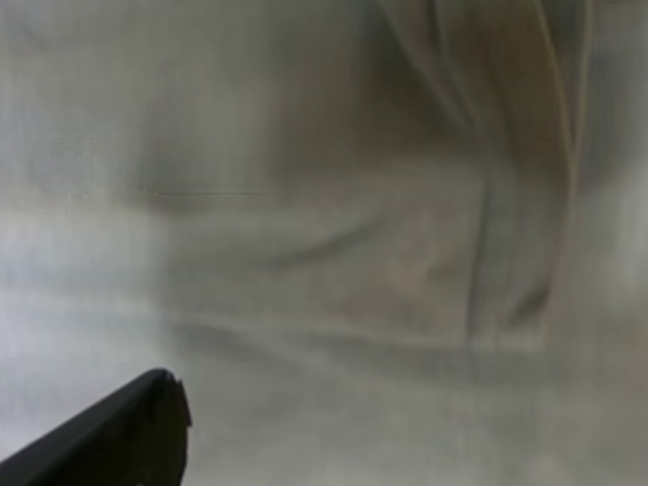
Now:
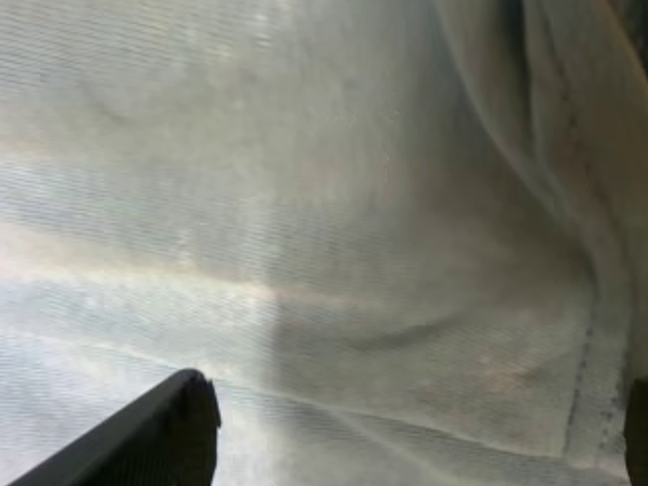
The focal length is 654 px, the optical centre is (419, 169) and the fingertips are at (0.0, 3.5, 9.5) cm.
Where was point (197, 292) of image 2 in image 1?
[108, 228]
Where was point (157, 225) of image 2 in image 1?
[70, 157]
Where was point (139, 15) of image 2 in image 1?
out of view
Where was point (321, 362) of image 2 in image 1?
[238, 285]
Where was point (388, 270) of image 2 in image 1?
[298, 187]
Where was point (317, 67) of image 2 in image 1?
out of view
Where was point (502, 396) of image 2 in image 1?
[409, 296]
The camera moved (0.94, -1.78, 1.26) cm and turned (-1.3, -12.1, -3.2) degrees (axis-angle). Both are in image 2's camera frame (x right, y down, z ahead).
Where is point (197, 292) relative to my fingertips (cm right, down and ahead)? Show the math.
Same point in image 1: (108, 228)
Lens distortion: small
Corrected for the turn = (108, 228) rotated by (1.3, 12.1, 3.2) degrees = (262, 197)
Shift in y = 197 − 292 = -95 px
Pixels from centre = 197 − 169 = 28 px
Depth = (focal length × move down − pixels from centre × move ahead) ÷ shift = (654 × (-1.78) − 28 × 1.26) ÷ (-95) = (-1164.12 − 35.28) ÷ (-95) = -1199.4 ÷ (-95) = 12.6 cm
Right of the camera = (x − centre x) × depth ÷ focal length = (197 − 419) × 12.6 ÷ 654 = -4.3 cm
Down from the camera = (y − centre y) × depth ÷ focal length = (292 − 169) × 12.6 ÷ 654 = 2.4 cm
Offset = (right, down, depth) − fingertips = (-4.3, 2.4, 12.6) − (0.0, 3.5, 9.5) = (-4.3, -1.1, 3.1) cm
Between the fingers? no
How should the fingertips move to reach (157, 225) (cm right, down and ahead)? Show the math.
Same point in image 1: (70, 157)
Lens distortion: small
Corrected for the turn = (70, 157) rotated by (1.3, 12.1, 3.2) degrees = (233, 129)
Shift in y = 129 − 225 = -96 px
Pixels from centre = 129 − 169 = -40 px
Depth = (focal length × move down − pixels from centre × move ahead) ÷ shift = (654 × (-1.78) − (-40) × 1.26) ÷ (-96) = (-1164.12 − (-50.4)) ÷ (-96) = -1113.72 ÷ (-96) = 11.6 cm
Right of the camera = (x − centre x) × depth ÷ focal length = (157 − 419) × 11.6 ÷ 654 = -4.6 cm
Down from the camera = (y − centre y) × depth ÷ focal length = (225 − 169) × 11.6 ÷ 654 = 1.0 cm
Offset = (right, down, depth) − fingertips = (-4.6, 1.0, 11.6) − (0.0, 3.5, 9.5) = (-4.6, -2.5, 2.1) cm
Between the fingers? no
